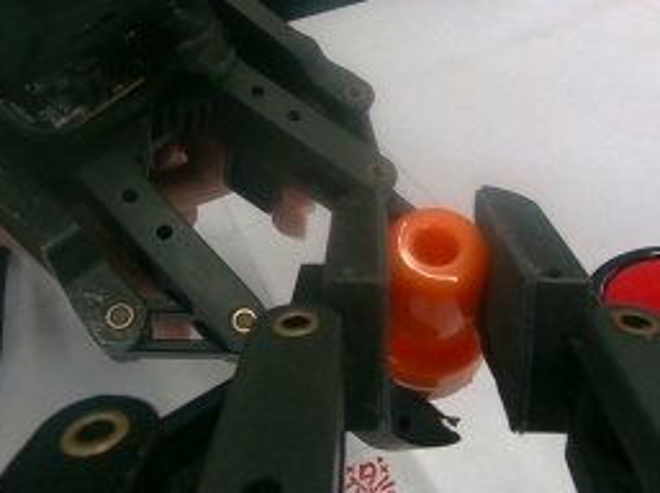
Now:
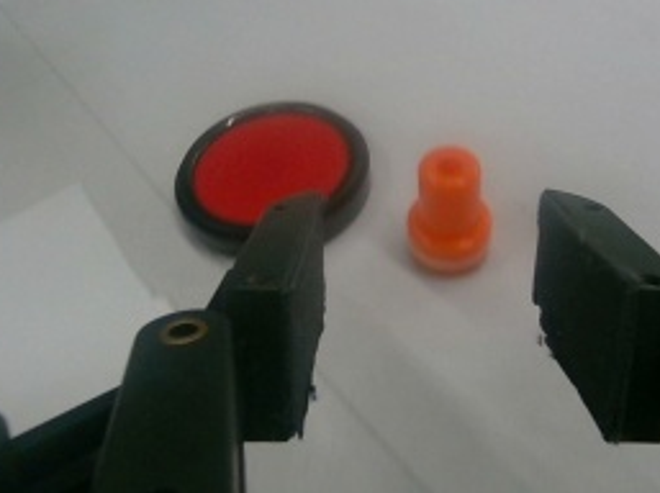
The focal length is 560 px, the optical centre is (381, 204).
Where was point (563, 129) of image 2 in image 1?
out of view
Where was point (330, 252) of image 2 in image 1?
out of view
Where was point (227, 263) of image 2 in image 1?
hidden
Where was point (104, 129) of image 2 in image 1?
hidden
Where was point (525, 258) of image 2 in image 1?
out of view
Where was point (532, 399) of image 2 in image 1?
out of view
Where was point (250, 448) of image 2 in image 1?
out of view
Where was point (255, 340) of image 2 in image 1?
on the gripper
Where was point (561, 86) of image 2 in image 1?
out of view
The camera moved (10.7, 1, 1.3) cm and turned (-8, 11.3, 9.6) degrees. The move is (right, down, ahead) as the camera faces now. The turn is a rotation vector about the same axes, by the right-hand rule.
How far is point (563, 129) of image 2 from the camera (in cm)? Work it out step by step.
In image 1: out of view, so can't triangulate
Depth ≈ 21.6 cm
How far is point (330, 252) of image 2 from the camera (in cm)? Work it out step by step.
In image 1: out of view, so can't triangulate
Depth ≈ 18.6 cm
